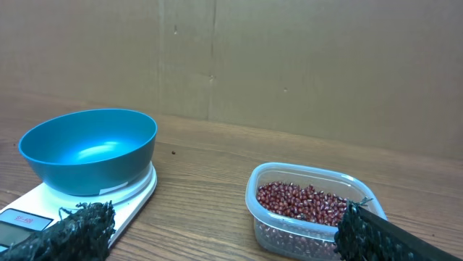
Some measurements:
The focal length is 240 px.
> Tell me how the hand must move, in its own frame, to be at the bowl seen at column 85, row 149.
left 234 millimeters; down 115 millimeters; forward 256 millimeters
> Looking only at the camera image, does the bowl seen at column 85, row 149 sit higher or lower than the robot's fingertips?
higher
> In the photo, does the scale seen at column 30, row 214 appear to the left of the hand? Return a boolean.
true
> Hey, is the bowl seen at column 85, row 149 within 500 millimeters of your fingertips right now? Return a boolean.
true
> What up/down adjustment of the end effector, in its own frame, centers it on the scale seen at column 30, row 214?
down 144 millimeters
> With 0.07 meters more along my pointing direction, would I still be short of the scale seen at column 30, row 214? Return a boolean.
true
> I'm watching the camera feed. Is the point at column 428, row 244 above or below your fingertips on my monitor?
below
